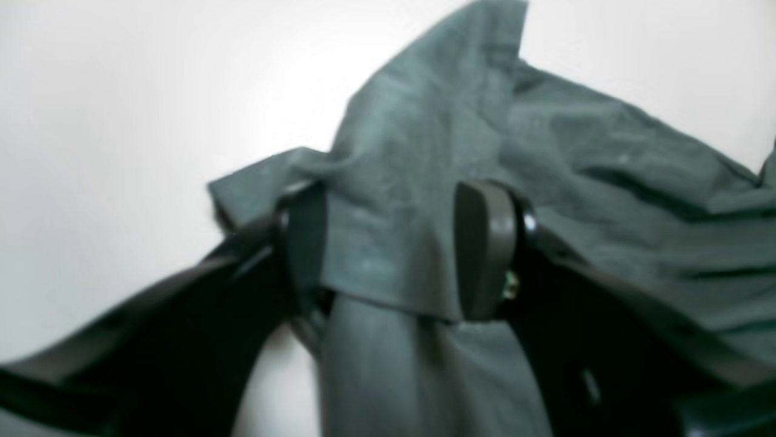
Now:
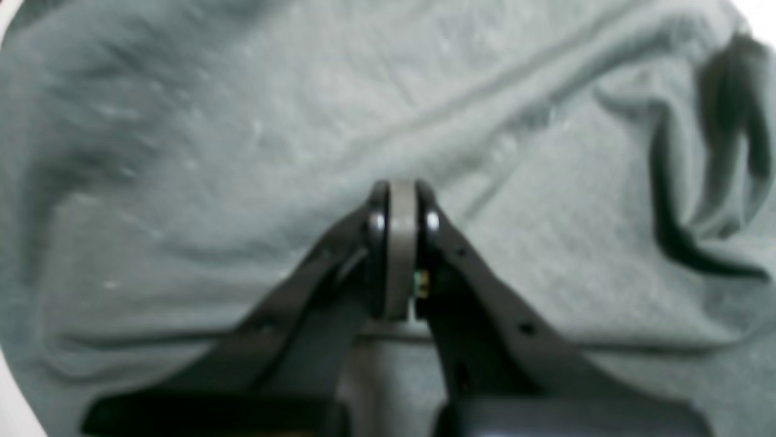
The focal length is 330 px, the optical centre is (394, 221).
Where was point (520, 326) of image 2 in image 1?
on the gripper
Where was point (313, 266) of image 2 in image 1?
on the gripper
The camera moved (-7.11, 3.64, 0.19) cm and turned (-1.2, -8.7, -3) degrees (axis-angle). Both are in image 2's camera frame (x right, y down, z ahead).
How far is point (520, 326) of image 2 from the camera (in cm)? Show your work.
Same point in image 1: it moves with the camera, so can't triangulate
Depth ≈ 6.4 cm
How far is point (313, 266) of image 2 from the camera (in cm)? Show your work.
Same point in image 1: it moves with the camera, so can't triangulate
Depth ≈ 7.9 cm
